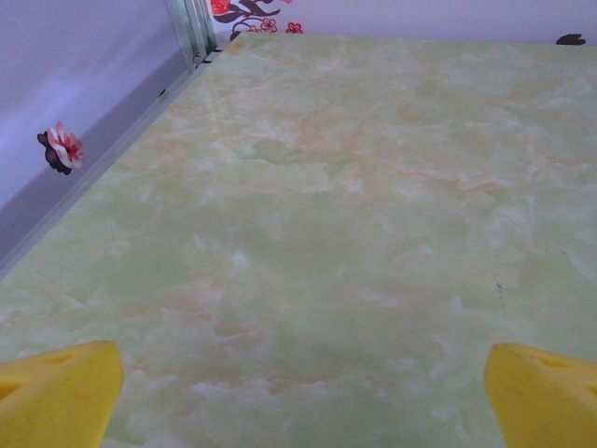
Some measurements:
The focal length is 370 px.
Query: When you look at this photo, can you tell me which of the two, pixel (20, 63) or pixel (427, 399), is positioned farther away from the camera that took it?
A: pixel (20, 63)
B: pixel (427, 399)
Result: A
Query: When you look at this photo, can you tell me which of the two, pixel (571, 74) or pixel (346, 307), is positioned farther away from the camera that took it?
A: pixel (346, 307)
B: pixel (571, 74)
Result: B
Query: When you look at this photo, can you tell me which of the two, pixel (118, 419) or pixel (170, 82), is positioned farther away from the camera that took it?
A: pixel (118, 419)
B: pixel (170, 82)
Result: B
Query: Depth to pixel (387, 429), please.
A: 7.3 cm
B: 5.2 cm
C: 10.3 cm
D: 14.5 cm
Result: D
Query: Calculate the distance from pixel (20, 63) to pixel (170, 82).
A: 10.1 cm
B: 17.5 cm
Result: B
Query: distance pixel (427, 399) and pixel (571, 74)
A: 31.5 cm
B: 21.8 cm
Result: A
Query: What's the spatial distance between pixel (387, 429) and pixel (118, 419)?
A: 11.3 cm
B: 5.7 cm
C: 2.8 cm
Result: A
